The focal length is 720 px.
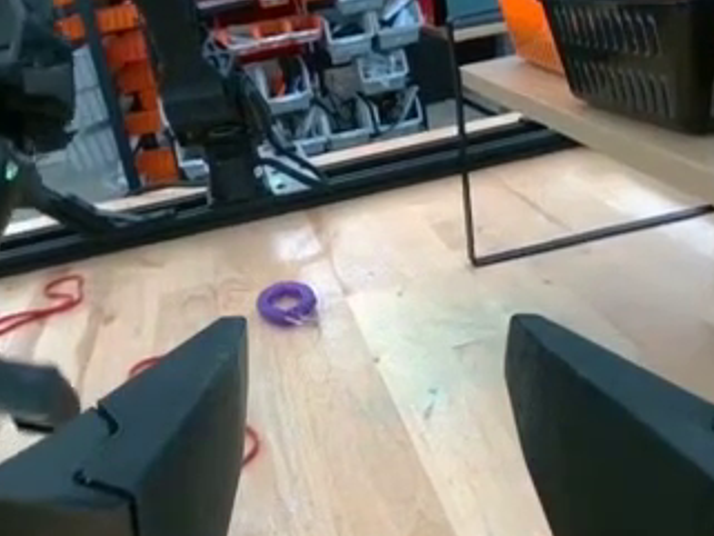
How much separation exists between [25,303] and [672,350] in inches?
19.82

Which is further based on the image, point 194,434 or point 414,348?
point 414,348

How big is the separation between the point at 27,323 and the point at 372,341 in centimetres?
29.8

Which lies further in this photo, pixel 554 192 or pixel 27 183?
pixel 554 192

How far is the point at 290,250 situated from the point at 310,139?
1.763 meters

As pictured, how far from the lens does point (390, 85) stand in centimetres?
230.4

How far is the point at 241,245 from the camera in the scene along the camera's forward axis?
65.9 centimetres

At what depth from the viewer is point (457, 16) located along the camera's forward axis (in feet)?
7.199

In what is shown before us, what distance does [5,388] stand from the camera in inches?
11.19

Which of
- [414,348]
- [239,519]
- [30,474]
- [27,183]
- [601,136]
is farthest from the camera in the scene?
[414,348]

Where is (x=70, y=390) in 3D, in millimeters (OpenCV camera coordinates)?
(-123, 52, 303)

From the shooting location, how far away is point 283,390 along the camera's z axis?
431 millimetres

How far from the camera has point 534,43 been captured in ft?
1.368

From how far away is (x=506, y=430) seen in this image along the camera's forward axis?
1.218 feet

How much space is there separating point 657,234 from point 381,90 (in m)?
1.859

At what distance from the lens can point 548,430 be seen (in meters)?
0.094

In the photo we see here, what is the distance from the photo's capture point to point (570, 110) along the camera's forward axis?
13.55 inches

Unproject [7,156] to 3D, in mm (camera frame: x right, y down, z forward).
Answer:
(-177, -56, 350)

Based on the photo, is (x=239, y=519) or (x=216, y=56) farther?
(x=216, y=56)

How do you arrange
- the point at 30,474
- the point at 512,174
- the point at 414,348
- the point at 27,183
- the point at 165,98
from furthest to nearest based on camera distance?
1. the point at 512,174
2. the point at 165,98
3. the point at 414,348
4. the point at 27,183
5. the point at 30,474

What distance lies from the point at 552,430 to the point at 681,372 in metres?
0.332

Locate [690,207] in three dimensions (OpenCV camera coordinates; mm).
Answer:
(255, -47, 571)

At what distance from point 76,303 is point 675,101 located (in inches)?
19.22
